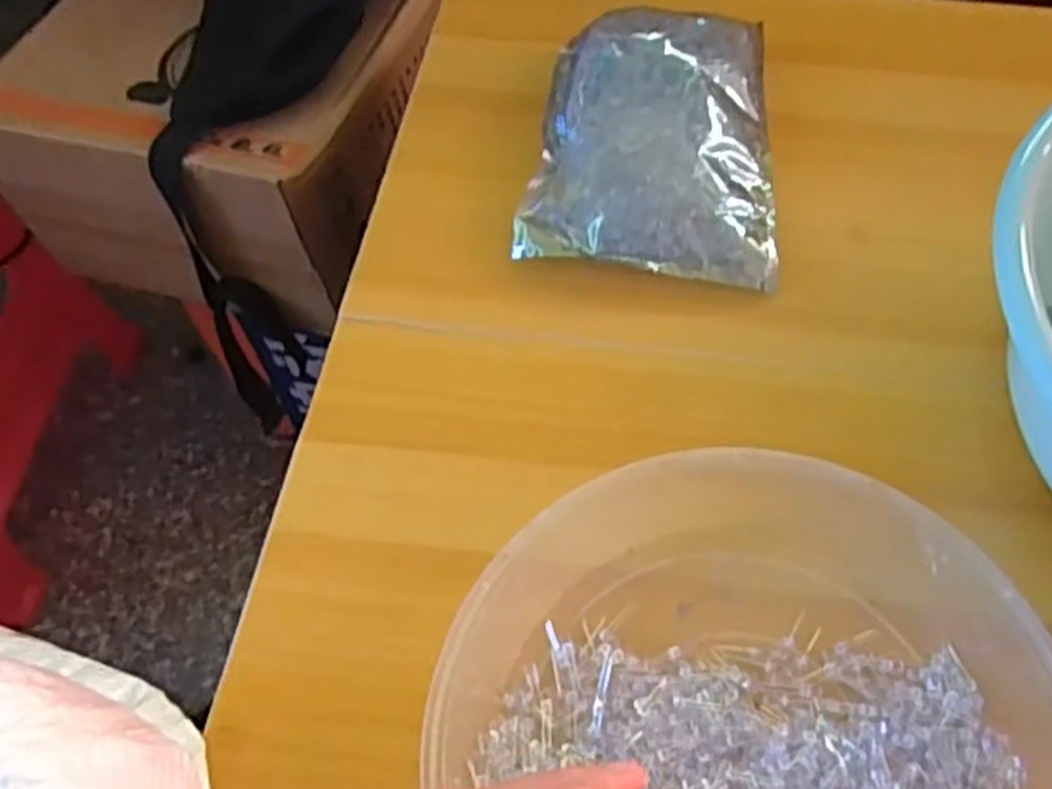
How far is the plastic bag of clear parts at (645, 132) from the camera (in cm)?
48.1
